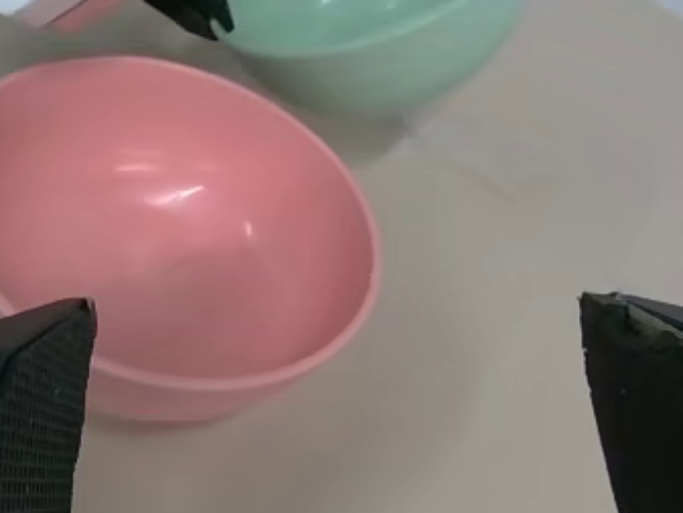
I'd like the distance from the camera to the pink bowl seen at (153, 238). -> 11.3 inches
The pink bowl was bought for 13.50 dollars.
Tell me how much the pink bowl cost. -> The pink bowl cost 13.50 dollars.
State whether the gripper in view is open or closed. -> Open
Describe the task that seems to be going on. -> The gripper seems to be getting ready to pick up or move a bowl.
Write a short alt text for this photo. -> A pink bowl and a mint green bowl sit on a pale surface, seen between dark gripper fingers.
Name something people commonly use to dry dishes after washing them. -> A dish towel
